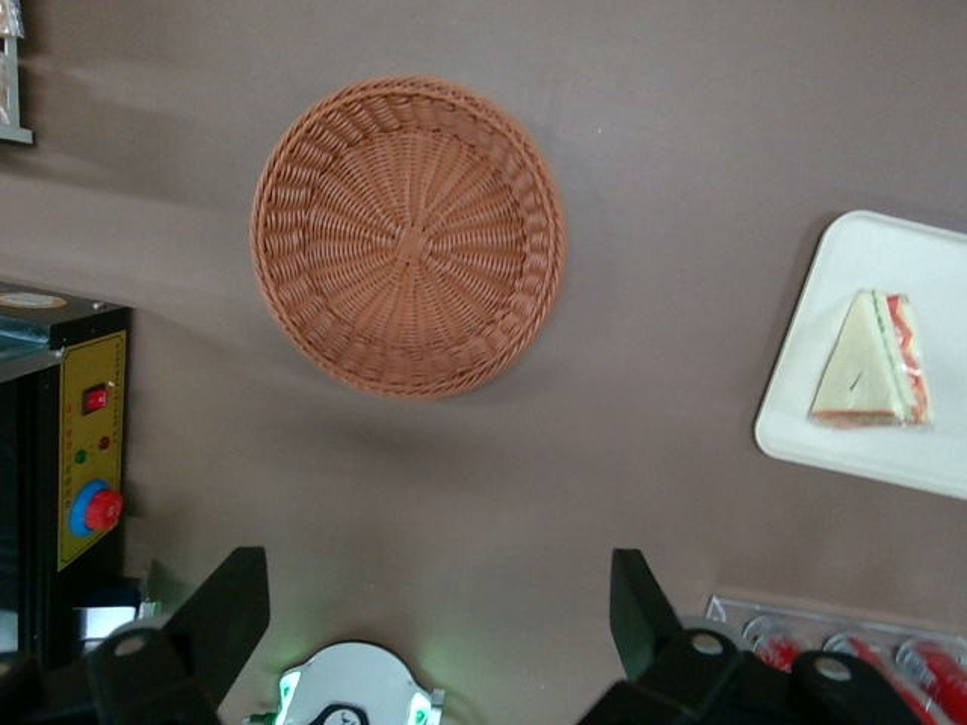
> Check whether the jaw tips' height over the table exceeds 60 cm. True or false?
False.
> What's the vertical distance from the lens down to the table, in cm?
Roughly 60.6 cm.
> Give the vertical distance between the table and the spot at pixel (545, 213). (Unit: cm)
Roughly 4.8 cm.
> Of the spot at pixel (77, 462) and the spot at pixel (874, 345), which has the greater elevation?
The spot at pixel (77, 462).
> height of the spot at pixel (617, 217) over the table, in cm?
Roughly 0.0 cm.
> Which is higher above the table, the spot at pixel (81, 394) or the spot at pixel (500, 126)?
The spot at pixel (81, 394).
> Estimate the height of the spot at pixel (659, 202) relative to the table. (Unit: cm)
Roughly 0.0 cm.
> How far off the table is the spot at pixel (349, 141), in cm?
Roughly 1.7 cm.
